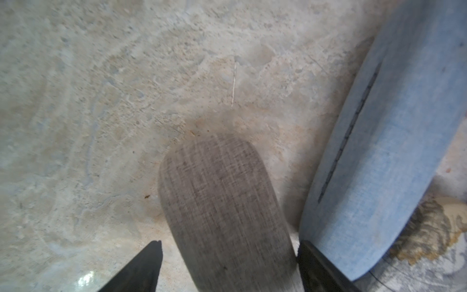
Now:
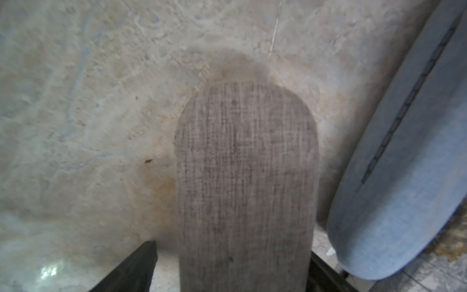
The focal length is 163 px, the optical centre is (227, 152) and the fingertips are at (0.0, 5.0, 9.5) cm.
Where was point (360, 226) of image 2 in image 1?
[315, 240]
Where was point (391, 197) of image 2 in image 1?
[335, 217]
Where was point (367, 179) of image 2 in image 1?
[321, 200]
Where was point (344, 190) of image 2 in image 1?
[307, 208]
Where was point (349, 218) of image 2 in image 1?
[309, 233]
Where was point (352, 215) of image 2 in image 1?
[311, 231]
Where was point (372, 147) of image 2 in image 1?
[325, 172]
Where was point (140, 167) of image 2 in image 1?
[141, 202]
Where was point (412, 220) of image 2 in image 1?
[356, 235]
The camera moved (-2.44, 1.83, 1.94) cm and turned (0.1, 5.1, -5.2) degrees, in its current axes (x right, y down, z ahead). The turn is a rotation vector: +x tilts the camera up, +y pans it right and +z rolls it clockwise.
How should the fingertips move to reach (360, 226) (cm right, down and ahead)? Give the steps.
Match in image 1: (315, 240)
Lens distortion: small
Without the rotation = (315, 240) rotated by (-0.1, -5.1, 5.2) degrees = (289, 244)
Disparity in x = 289 - 360 = -71 px
Pixels from centre = 289 - 227 = 62 px
Depth = (focal length * move right - pixels from centre * move ahead) / disparity = (163 * (-2.44) - 62 * 1.94) / (-71) = (-397.72 - 120.28) / (-71) = -518 / (-71) = 7.3 cm
Right of the camera ≈ 6.0 cm
Down from the camera ≈ 3.1 cm
Offset = (right, down, depth) - fingertips = (6.0, 3.1, 7.3) - (0.0, 5.0, 9.5) = (6.0, -1.9, -2.2) cm
Between the fingers? no
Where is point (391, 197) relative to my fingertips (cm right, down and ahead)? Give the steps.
Match in image 1: (335, 217)
Lens distortion: small
Without the rotation = (335, 217) rotated by (-0.1, -5.1, 5.2) degrees = (309, 222)
Disparity in x = 309 - 391 = -82 px
Pixels from centre = 309 - 227 = 82 px
Depth = (focal length * move right - pixels from centre * move ahead) / disparity = (163 * (-2.44) - 82 * 1.94) / (-82) = (-397.72 - 159.08) / (-82) = -556.8 / (-82) = 6.8 cm
Right of the camera ≈ 6.9 cm
Down from the camera ≈ 1.7 cm
Offset = (right, down, depth) - fingertips = (6.9, 1.7, 6.8) - (0.0, 5.0, 9.5) = (6.9, -3.3, -2.7) cm
Between the fingers? no
